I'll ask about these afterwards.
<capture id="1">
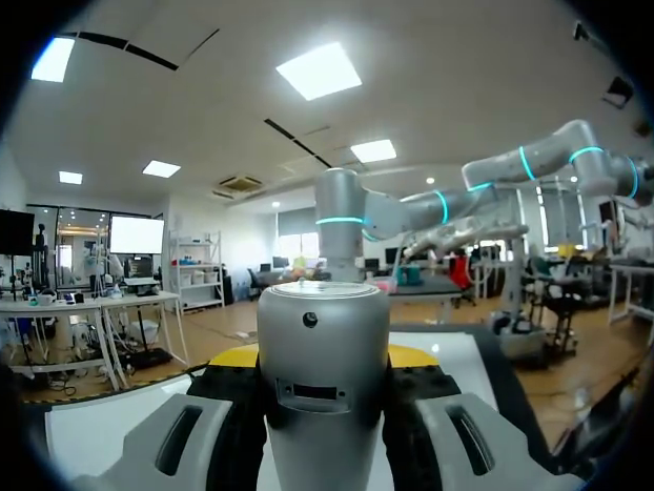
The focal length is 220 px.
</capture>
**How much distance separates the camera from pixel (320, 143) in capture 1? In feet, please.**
Roughly 9.7ft.

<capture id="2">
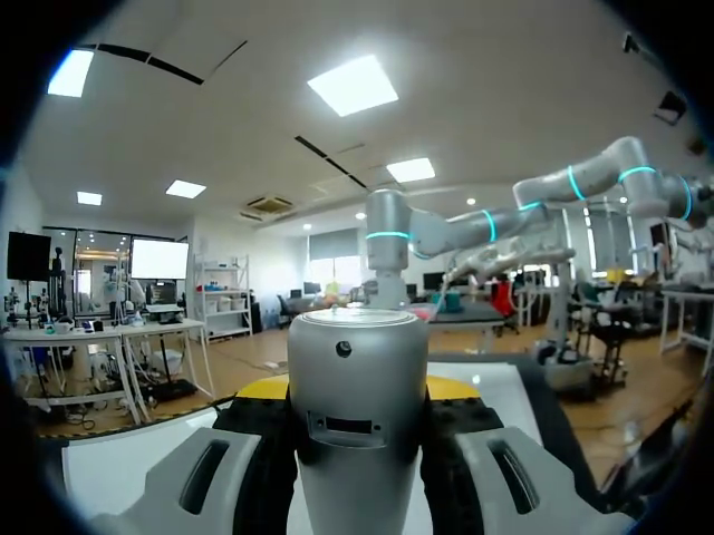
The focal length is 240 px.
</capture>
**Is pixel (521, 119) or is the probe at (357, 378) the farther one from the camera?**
Pixel (521, 119).

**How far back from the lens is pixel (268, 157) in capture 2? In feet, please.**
Roughly 8.3ft.

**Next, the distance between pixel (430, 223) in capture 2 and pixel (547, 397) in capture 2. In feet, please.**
Roughly 1.6ft.

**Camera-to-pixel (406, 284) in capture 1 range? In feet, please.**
Roughly 6.1ft.

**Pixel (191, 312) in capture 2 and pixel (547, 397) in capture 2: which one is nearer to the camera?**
Pixel (547, 397) in capture 2.

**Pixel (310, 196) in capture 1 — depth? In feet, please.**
Roughly 16.5ft.

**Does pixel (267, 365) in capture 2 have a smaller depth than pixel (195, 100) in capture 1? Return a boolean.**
False

